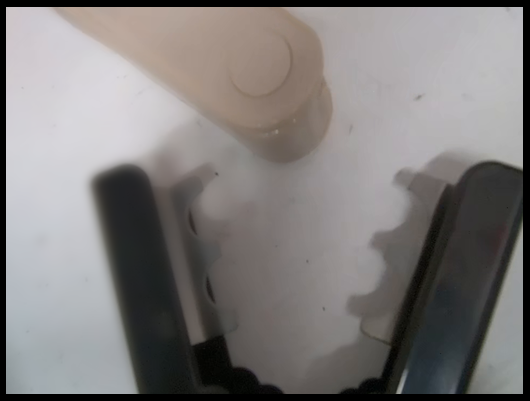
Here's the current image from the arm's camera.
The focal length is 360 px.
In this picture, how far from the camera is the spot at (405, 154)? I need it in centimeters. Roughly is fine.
11 cm
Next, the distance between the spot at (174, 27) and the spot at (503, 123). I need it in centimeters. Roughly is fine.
9 cm
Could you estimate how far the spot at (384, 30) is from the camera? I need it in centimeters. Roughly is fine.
12 cm
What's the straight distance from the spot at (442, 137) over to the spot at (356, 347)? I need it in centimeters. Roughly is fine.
6 cm
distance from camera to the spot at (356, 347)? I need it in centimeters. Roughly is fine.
10 cm
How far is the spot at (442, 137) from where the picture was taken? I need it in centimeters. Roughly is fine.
10 cm
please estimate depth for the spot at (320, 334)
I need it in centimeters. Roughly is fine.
10 cm
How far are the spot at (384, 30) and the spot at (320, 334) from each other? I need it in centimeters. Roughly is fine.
9 cm
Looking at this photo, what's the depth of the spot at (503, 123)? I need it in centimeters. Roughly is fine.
10 cm
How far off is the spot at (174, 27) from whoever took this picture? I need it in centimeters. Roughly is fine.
10 cm
